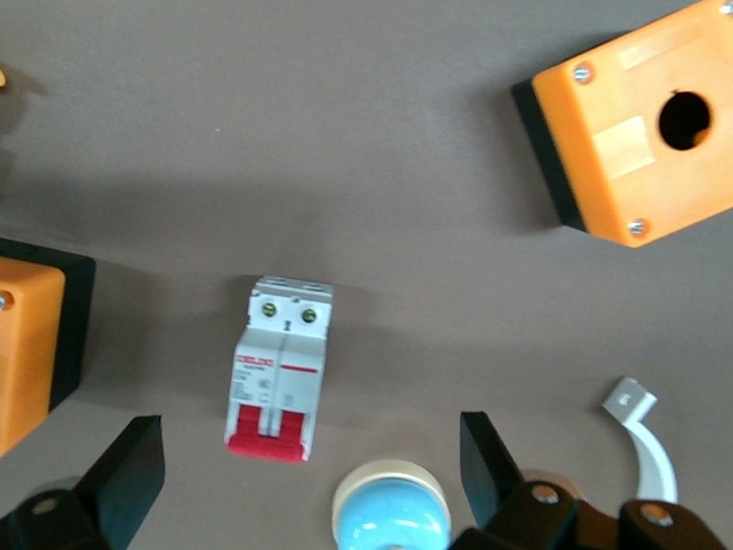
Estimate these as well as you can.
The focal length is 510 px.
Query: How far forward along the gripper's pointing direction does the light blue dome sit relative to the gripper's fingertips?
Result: 0.081 m.
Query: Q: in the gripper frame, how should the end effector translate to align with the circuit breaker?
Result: 0.017 m left / 0.002 m up.
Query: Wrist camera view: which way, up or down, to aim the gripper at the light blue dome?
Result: Down.
